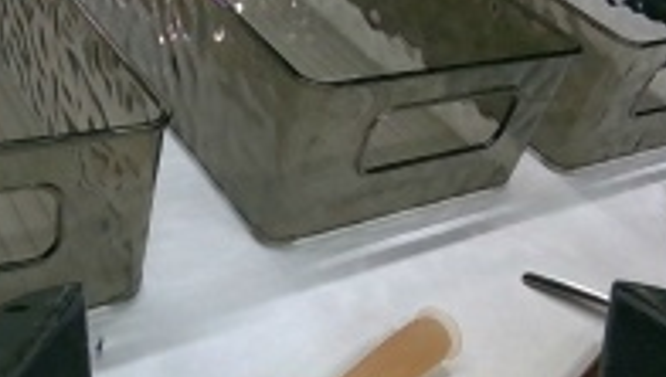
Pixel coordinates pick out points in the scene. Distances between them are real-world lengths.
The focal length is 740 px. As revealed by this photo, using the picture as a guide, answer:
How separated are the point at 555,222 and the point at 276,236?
0.488 ft

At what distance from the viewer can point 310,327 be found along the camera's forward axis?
0.270 m

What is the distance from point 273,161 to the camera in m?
0.278

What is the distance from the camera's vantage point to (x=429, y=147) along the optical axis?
388 millimetres

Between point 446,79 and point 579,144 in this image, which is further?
point 579,144

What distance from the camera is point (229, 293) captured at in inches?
10.76

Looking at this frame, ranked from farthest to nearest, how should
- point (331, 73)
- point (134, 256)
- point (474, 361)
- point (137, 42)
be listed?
point (331, 73) → point (137, 42) → point (474, 361) → point (134, 256)

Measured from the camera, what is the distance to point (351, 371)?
240mm

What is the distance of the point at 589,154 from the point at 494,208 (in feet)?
0.252

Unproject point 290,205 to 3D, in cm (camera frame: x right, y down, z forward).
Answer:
(-1.7, 0.7, 28.7)

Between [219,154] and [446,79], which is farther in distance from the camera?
[219,154]

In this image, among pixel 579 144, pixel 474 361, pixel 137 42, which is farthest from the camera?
pixel 579 144

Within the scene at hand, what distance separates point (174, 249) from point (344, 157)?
0.245 ft

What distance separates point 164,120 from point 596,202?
256 millimetres

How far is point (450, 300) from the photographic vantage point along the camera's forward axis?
0.302 m

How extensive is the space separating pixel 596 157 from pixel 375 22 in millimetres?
148

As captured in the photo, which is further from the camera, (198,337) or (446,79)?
(446,79)

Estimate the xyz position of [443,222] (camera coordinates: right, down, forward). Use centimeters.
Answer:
(5.0, 1.6, 34.3)

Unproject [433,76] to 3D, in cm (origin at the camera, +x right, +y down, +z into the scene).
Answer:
(3.7, -4.1, 28.4)

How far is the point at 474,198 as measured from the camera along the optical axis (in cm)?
36.4

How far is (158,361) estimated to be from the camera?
9.40 inches

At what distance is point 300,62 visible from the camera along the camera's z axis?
0.429 meters

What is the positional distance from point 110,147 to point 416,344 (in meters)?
0.125
